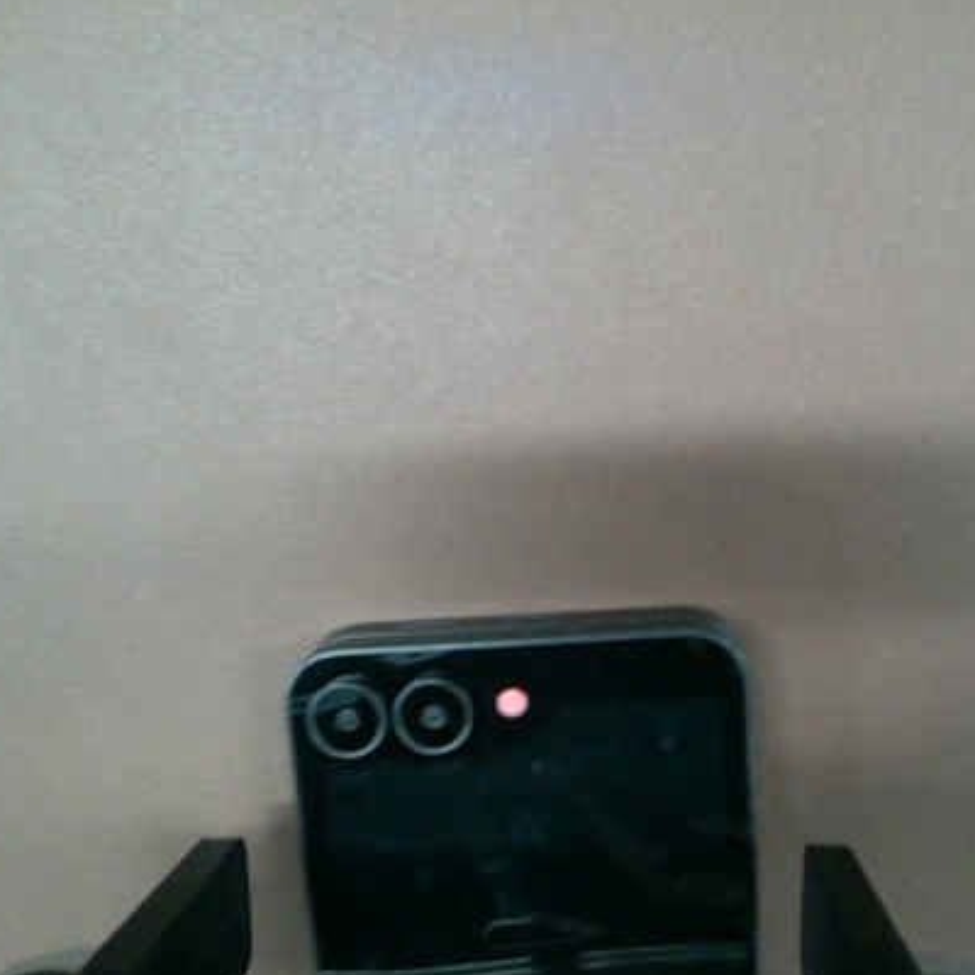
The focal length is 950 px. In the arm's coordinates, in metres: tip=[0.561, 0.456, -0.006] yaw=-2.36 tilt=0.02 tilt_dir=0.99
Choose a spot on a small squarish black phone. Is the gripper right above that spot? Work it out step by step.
Small squarish black phone: at (522, 876)
Spot straight below the gripper: (533, 868)
Error right in the image ≈ 0.000 m
Error up in the image ≈ 0.008 m
Image right, in the arm's axes = (cos(yaw), sin(yaw)) = (cos(-2.36), sin(-2.36)) = (-0.710, -0.704)
Image up, in the arm's axes = (-sin(yaw), cos(yaw)) = (0.704, -0.710)
Move = error right · image right + error up · image up = 0.000 · (-0.710, -0.704) + 0.008 · (0.704, -0.710) = (0.006, -0.006) m
New position = tip + move = (0.561, 0.456) + (0.006, -0.006) = (0.567, 0.450) m
Distance to move = √(0.006² + (-0.006)²) = 0.008 m
Lined up (within 0.02 m)? 0.008 < 0.02, so yes
